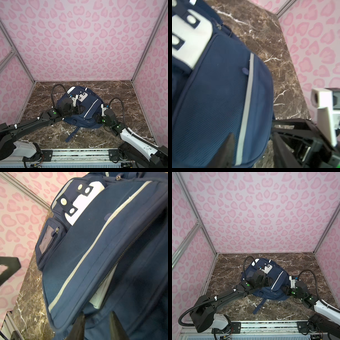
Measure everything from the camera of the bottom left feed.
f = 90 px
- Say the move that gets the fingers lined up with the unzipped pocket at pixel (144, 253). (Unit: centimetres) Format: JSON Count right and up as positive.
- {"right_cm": 6.8, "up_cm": 3.2}
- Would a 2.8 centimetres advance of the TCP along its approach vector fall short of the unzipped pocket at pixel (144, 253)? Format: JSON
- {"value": true}
